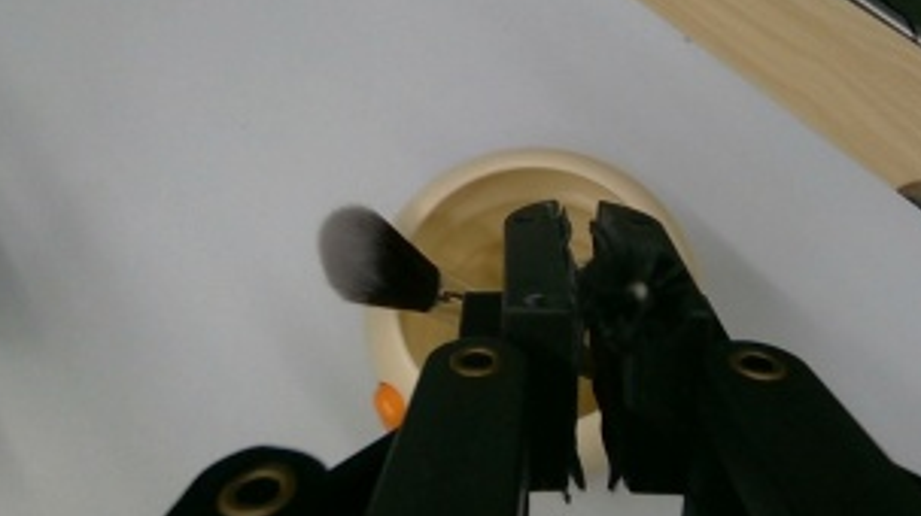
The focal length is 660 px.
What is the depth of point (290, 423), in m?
0.274
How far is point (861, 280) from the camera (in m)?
0.284
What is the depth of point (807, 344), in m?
0.274
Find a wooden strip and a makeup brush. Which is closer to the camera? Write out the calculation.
Wooden strip: at (919, 122), depth ≈ 33.9 cm
Makeup brush: at (384, 274), depth ≈ 16.8 cm
Comparison: 16.8 < 33.9
Answer: makeup brush
